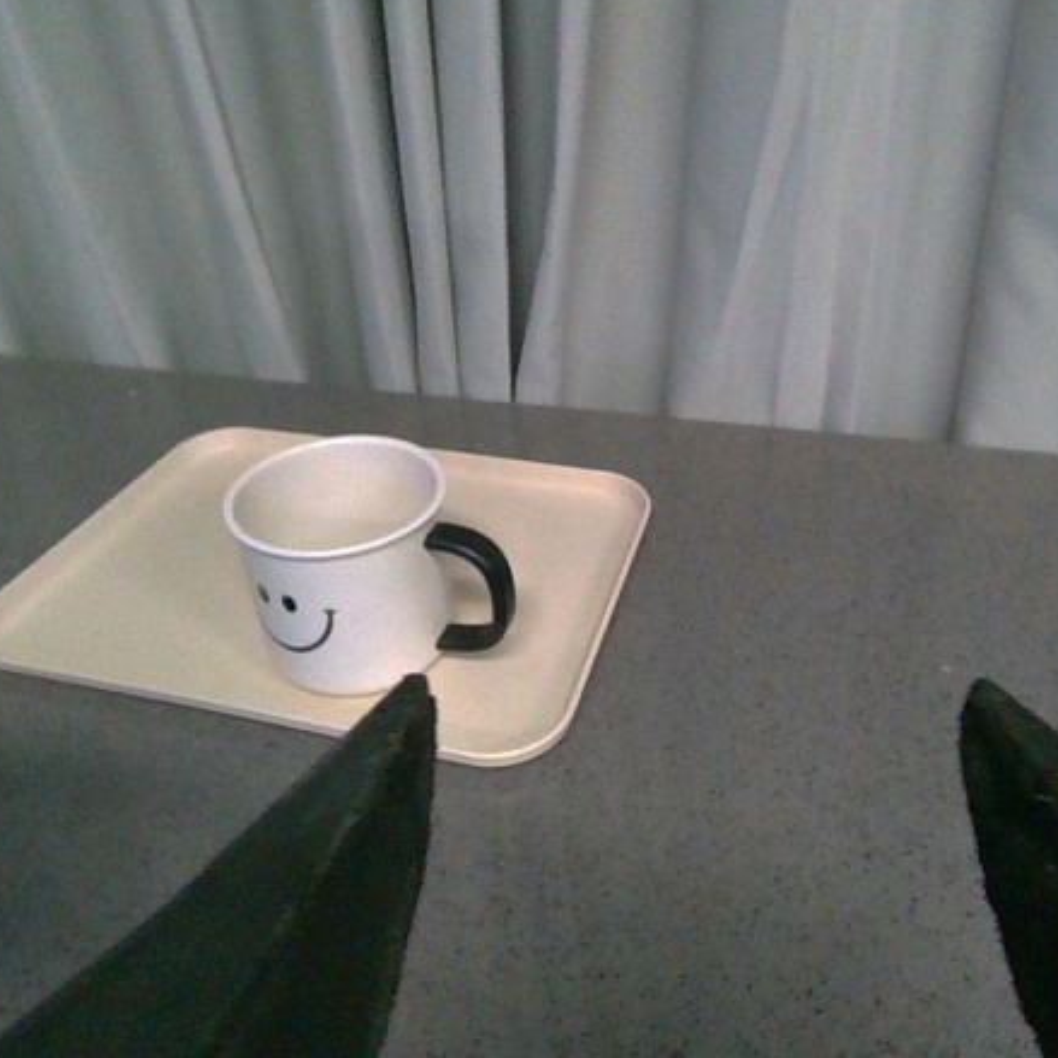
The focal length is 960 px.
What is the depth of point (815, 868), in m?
0.360
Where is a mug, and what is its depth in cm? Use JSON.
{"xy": [338, 529], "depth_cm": 46.6}
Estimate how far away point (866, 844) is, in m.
0.369
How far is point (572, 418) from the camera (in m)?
0.680
